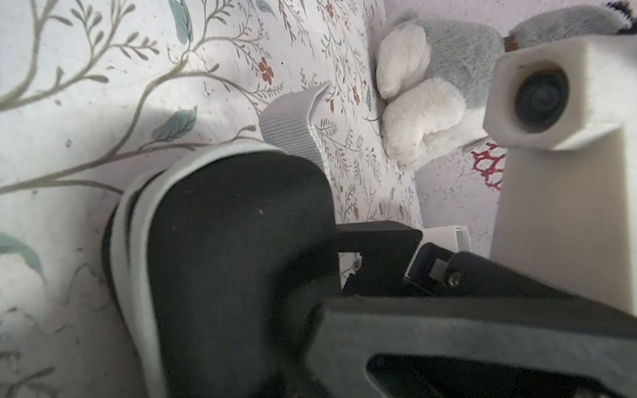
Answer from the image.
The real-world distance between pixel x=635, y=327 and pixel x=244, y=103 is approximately 139 mm.
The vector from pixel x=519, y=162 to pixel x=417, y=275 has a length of 53 mm.
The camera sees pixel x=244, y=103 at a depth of 165 mm.
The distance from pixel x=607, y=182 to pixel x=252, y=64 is 138 mm.
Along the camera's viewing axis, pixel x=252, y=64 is 178 mm out.
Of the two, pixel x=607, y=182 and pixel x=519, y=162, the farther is pixel x=519, y=162.
